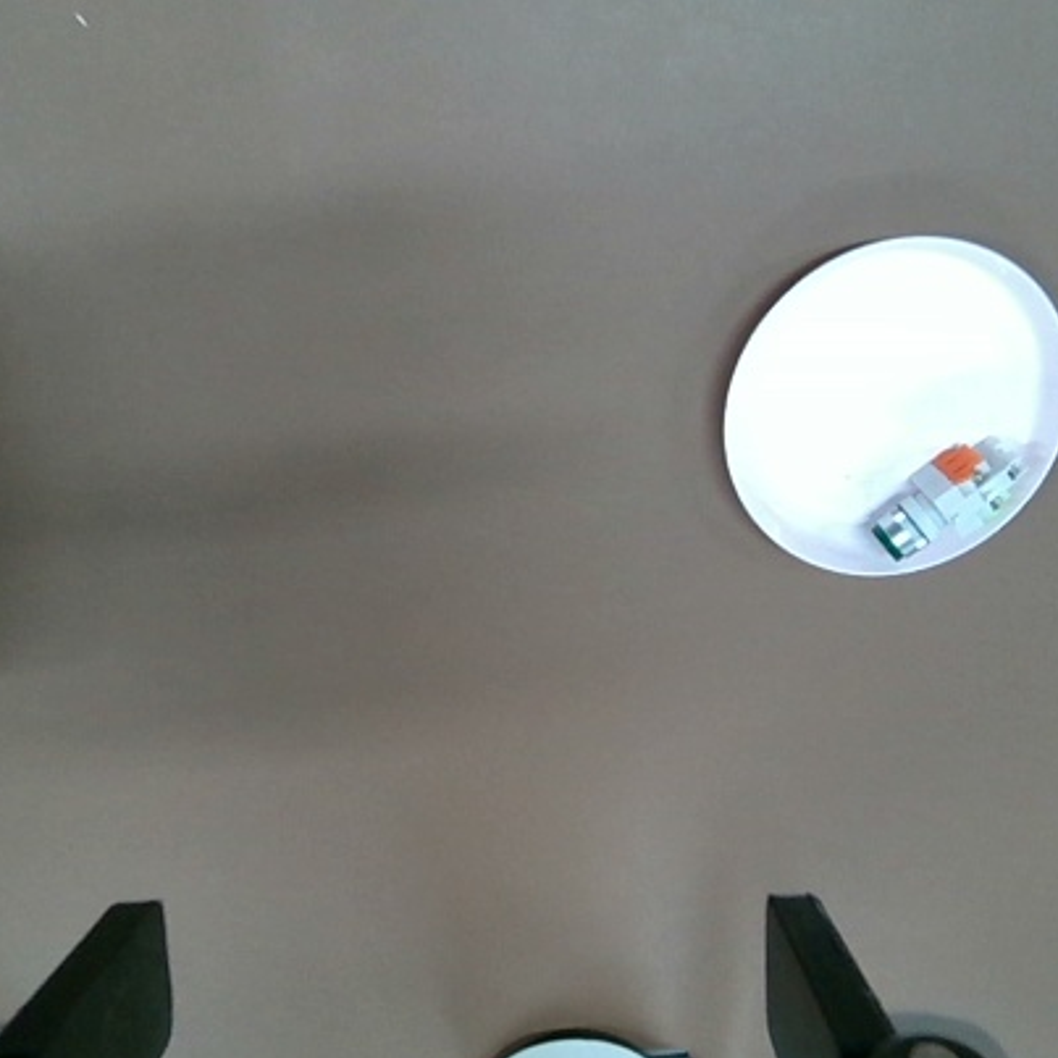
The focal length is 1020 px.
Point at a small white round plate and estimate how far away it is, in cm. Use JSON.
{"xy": [909, 347], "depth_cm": 53.5}
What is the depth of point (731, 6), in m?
0.471
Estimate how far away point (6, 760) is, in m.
0.627
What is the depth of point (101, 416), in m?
0.540
